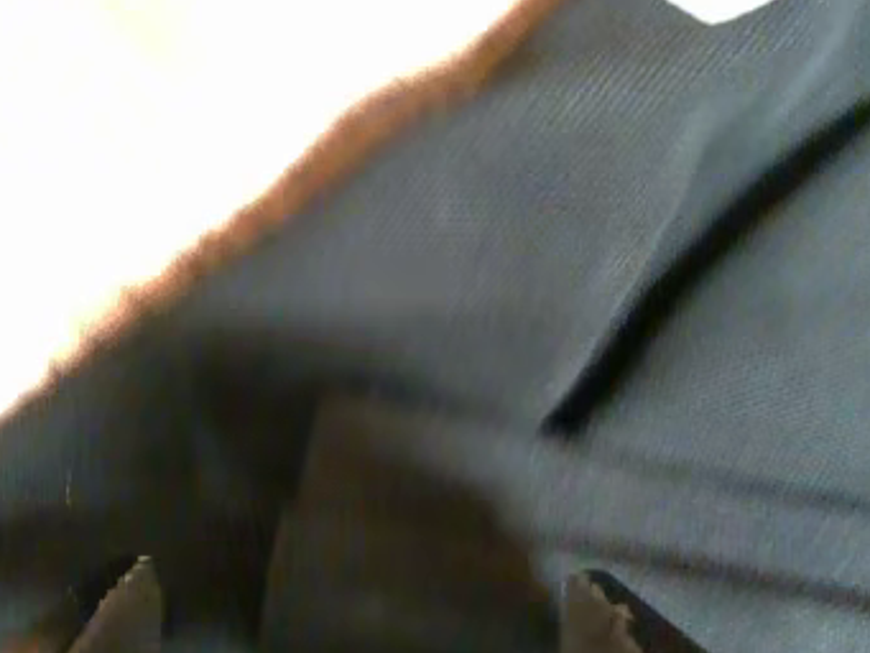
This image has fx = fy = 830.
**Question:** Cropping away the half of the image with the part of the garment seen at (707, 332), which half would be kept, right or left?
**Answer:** left

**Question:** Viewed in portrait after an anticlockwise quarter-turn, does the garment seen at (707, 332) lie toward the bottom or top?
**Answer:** top

